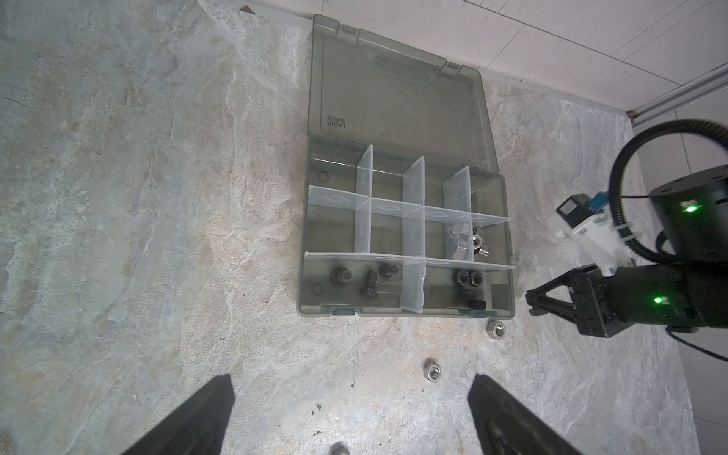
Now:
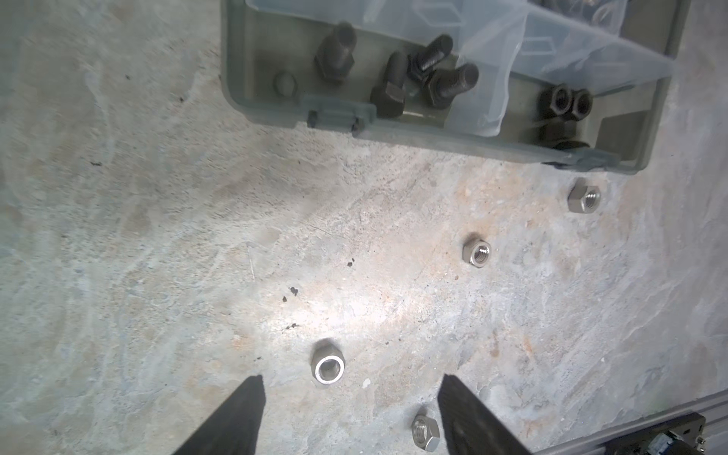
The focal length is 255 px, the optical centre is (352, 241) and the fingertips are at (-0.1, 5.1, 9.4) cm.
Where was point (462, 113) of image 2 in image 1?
[406, 298]
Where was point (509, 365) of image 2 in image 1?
out of view
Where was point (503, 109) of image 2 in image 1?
[422, 299]
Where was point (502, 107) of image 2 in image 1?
[422, 298]
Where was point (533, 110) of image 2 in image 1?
[451, 282]
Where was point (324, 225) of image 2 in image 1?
[336, 361]
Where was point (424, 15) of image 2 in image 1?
[381, 257]
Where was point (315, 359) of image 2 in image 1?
out of view
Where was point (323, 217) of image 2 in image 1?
[336, 356]
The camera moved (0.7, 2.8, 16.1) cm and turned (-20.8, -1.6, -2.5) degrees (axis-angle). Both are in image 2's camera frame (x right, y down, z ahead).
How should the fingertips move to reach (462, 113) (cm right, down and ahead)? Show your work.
In image 1: (406, 298)
Lens distortion: small, but non-square pixels can throw off triangulation
Estimated depth ≈ 17.5 cm
Right of the camera ≈ 7.6 cm
Down from the camera ≈ -8.2 cm
From the fingertips = (right, down, depth) - fingertips = (7.6, -8.2, 17.5) - (-0.1, 5.1, 9.4) = (7.7, -13.3, 8.1) cm
Between the fingers? no
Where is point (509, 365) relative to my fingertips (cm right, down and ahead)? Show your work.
In image 1: out of view, so can't triangulate
Estimated depth ≈ 26.8 cm
Right of the camera ≈ 16.7 cm
Down from the camera ≈ 12.2 cm
From the fingertips = (right, down, depth) - fingertips = (16.7, 12.2, 26.8) - (-0.1, 5.1, 9.4) = (16.8, 7.1, 17.4) cm
Between the fingers? no
